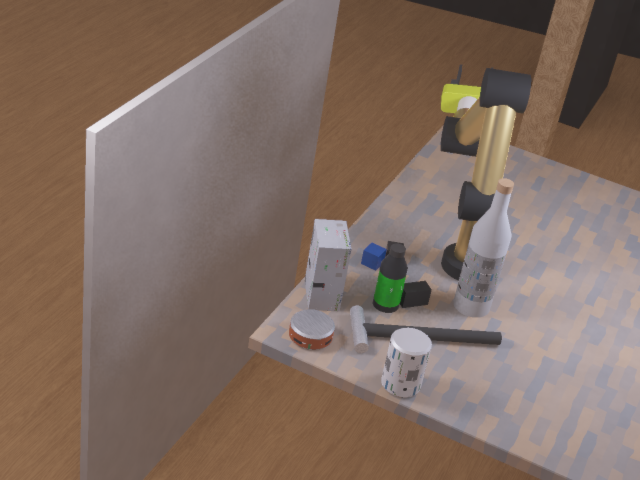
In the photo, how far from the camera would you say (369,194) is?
4102 mm

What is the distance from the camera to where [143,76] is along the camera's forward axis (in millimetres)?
4594

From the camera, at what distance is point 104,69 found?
4596 millimetres

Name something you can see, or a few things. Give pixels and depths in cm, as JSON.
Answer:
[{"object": "block", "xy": [415, 294], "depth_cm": 221.0}, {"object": "can", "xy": [311, 329], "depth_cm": 207.3}]

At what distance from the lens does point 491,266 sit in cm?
215.4

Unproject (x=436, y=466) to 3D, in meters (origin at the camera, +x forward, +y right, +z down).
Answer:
(3.033, 0.320, 0.622)

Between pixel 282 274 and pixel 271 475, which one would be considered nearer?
pixel 271 475

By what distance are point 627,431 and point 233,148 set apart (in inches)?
43.66

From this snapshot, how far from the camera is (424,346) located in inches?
77.25

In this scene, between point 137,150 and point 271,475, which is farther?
point 271,475

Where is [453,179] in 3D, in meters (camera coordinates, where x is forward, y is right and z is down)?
(2.651, 0.320, -0.145)

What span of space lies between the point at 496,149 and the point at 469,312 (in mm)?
331

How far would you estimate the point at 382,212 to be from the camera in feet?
8.176

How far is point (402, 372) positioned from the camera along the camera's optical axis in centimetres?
197.0

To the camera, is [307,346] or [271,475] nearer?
[307,346]

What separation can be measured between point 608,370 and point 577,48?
89.15 inches

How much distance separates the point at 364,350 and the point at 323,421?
3.516 ft

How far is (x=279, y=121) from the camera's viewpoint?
2.791 m
